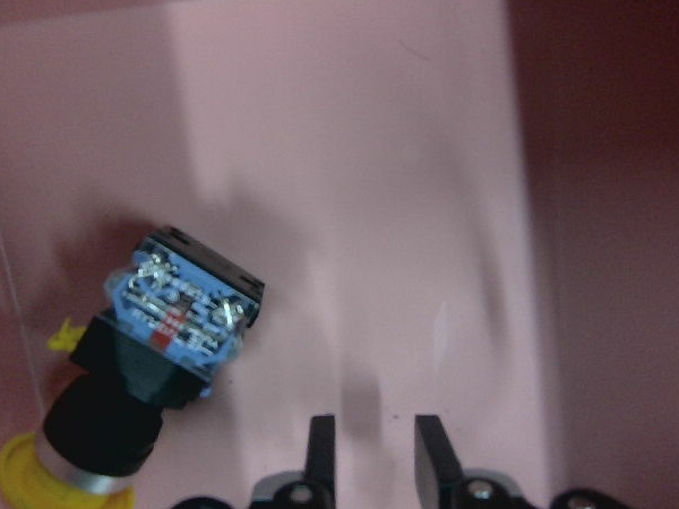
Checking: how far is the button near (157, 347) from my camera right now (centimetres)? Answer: 13.0 centimetres
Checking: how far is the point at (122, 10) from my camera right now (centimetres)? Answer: 14.6 centimetres
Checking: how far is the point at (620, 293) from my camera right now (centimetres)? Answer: 16.8 centimetres
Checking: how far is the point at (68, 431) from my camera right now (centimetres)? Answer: 13.3 centimetres
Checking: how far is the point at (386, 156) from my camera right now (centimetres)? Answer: 15.7 centimetres
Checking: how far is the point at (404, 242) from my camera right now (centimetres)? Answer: 16.1 centimetres
